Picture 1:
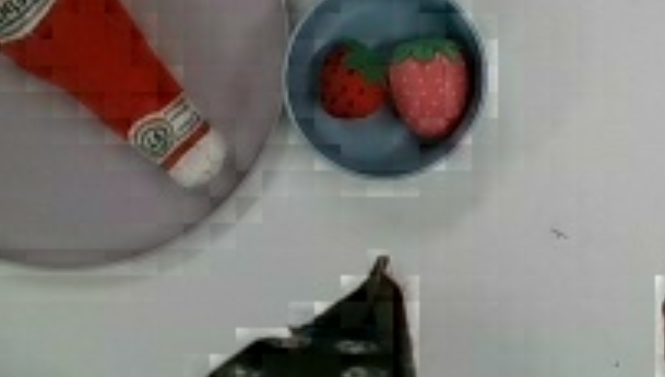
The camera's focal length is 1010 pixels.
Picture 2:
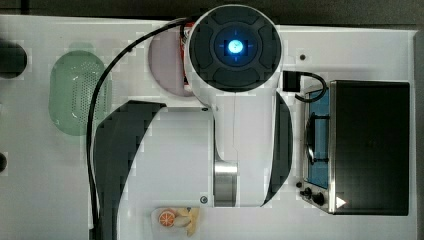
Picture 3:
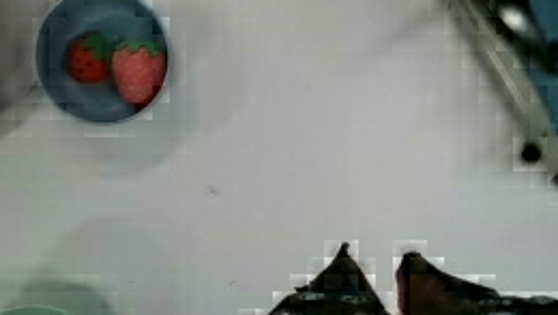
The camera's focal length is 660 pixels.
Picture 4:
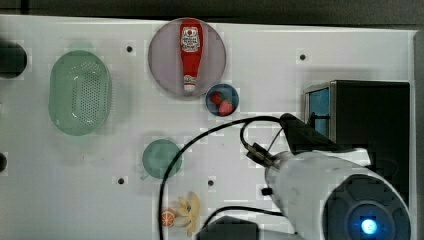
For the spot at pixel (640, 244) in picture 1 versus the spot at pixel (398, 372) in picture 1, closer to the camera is the spot at pixel (398, 372) in picture 1.
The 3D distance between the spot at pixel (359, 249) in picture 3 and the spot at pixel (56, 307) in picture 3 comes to 10 inches.
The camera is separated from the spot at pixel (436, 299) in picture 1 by 24 inches.
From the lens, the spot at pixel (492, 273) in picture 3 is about 23 inches away.
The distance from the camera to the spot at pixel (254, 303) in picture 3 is 22 inches.
